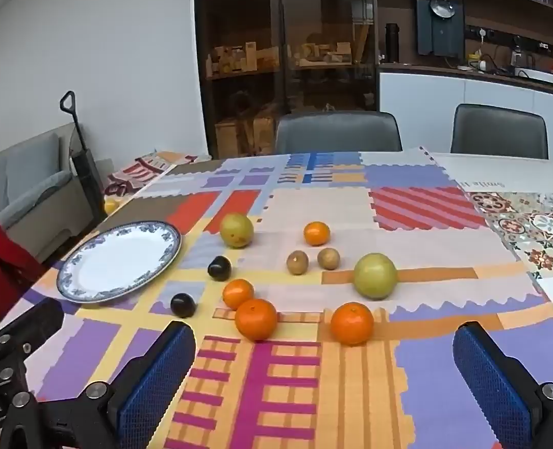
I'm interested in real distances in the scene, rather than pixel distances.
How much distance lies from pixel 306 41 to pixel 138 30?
3.581 feet

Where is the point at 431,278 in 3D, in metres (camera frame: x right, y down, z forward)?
(0.180, 0.064, 0.333)

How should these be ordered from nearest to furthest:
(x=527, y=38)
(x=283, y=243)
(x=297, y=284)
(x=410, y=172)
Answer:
(x=297, y=284) → (x=283, y=243) → (x=410, y=172) → (x=527, y=38)

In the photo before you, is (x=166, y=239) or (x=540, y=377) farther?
(x=166, y=239)

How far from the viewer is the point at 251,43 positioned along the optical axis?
52.41 inches

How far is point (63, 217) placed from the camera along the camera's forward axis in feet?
5.99

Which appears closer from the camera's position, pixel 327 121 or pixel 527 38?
pixel 327 121

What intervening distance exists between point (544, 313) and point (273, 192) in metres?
0.50

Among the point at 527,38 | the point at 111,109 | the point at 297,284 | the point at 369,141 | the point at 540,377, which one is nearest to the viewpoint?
the point at 540,377

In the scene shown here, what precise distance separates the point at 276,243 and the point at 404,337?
0.23m

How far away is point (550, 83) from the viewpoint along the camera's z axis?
0.95 metres

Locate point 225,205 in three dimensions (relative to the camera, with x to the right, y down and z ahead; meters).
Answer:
(-0.095, -0.035, 0.584)

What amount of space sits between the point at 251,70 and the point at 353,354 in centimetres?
142.5

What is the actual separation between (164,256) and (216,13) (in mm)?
1411

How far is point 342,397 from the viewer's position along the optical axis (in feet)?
0.73

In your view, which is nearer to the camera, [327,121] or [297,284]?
[297,284]

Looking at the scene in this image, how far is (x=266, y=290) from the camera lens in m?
0.36

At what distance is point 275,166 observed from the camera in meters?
0.78

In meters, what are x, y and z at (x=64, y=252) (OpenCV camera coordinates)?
(-1.601, 0.192, 1.953)

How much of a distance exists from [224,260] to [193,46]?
132.4 centimetres

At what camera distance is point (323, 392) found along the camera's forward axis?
0.750 ft

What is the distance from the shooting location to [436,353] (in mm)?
241

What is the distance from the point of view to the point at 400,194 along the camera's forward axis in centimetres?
55.2
